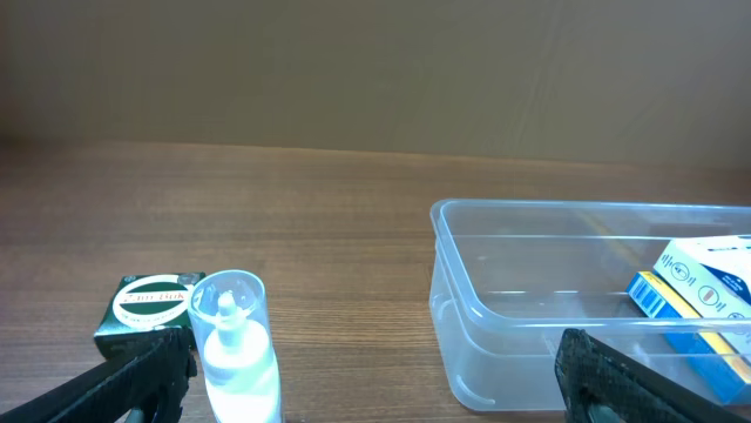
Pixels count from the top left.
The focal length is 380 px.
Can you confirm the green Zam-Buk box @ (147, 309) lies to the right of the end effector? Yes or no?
No.
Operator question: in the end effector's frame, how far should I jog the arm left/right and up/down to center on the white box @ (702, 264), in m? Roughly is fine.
right: 0.26, down: 0.10
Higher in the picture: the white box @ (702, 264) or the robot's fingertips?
The white box @ (702, 264).
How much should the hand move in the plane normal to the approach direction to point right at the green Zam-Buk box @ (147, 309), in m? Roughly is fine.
left: 0.17, down: 0.11
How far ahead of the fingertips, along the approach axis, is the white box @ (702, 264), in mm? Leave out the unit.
182
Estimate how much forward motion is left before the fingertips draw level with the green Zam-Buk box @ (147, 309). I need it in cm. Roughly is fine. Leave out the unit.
15
